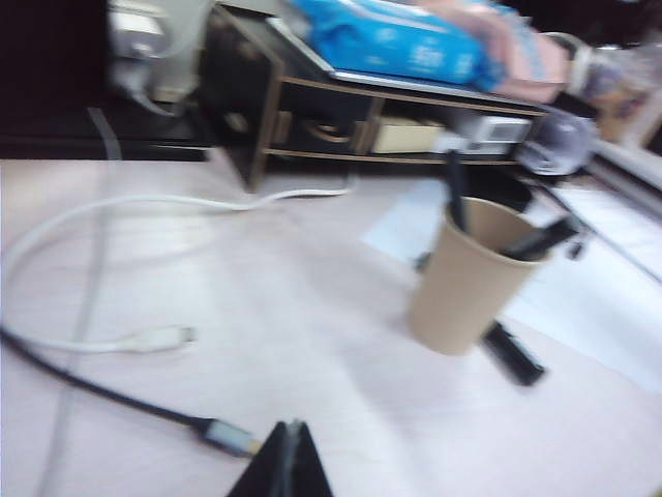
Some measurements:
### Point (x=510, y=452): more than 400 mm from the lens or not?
No.

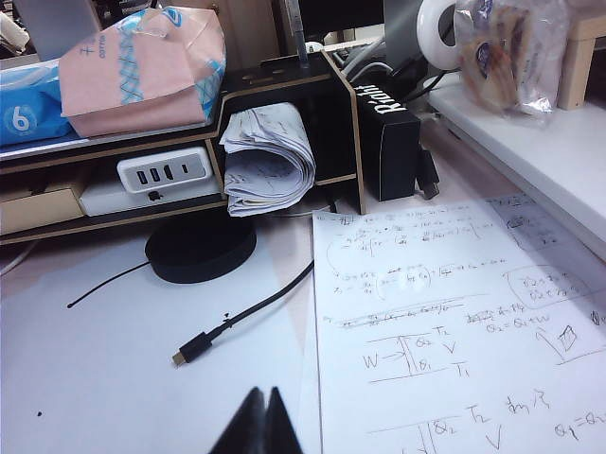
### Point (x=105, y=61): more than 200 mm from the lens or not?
Yes.

